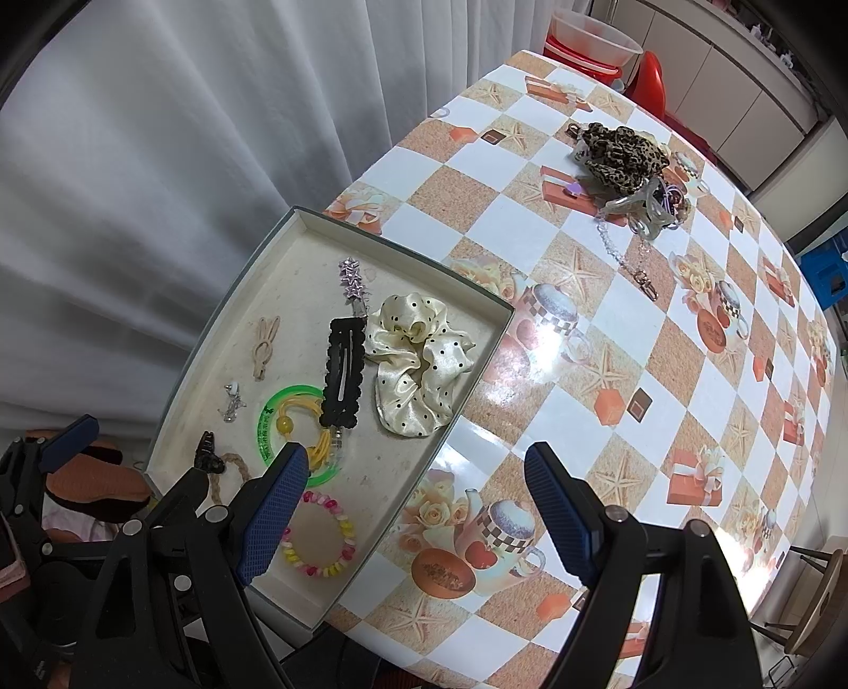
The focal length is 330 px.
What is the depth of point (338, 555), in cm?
21.7
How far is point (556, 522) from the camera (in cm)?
8.3
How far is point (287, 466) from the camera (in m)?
0.095
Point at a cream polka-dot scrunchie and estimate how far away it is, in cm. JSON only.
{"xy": [411, 338], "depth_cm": 21.7}
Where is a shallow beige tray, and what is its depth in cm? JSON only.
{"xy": [290, 278], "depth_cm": 27.1}
